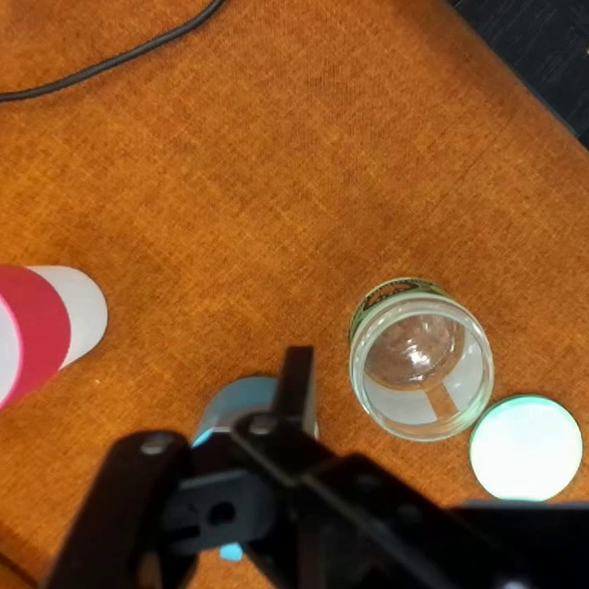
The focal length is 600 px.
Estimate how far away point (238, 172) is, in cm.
42.6
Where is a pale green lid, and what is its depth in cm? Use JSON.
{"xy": [527, 448], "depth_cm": 45.4}
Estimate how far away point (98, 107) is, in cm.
41.3
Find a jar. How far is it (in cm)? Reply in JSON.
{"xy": [420, 367], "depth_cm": 37.7}
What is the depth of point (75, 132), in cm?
41.7
